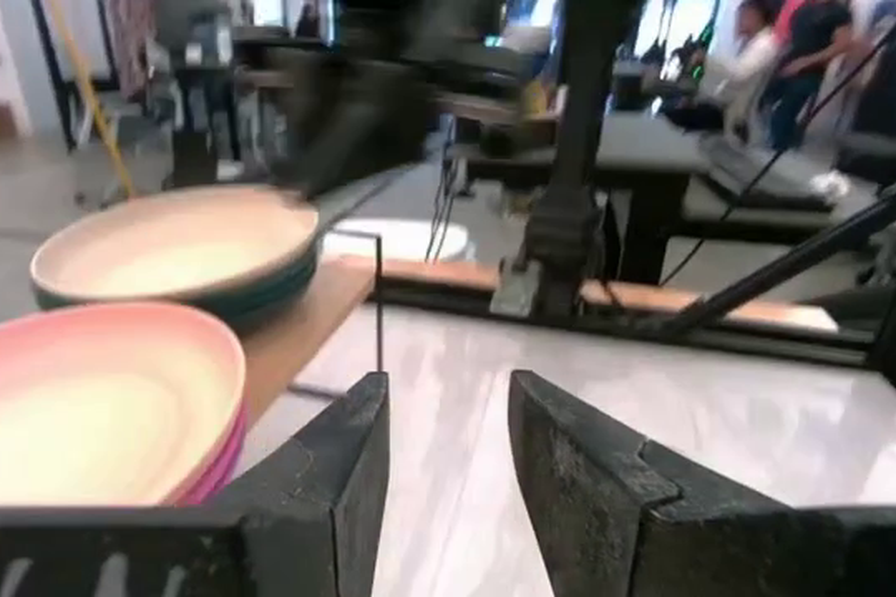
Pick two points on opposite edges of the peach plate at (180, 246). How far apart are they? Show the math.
True size ≈ 19.0 cm
Opposite edges: (33, 280), (316, 213)
Size in pixels = √((316 − 33)² + (280 − 213)²) = 291 px
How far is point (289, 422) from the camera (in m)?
0.516
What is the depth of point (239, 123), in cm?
394.4
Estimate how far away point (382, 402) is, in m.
0.087
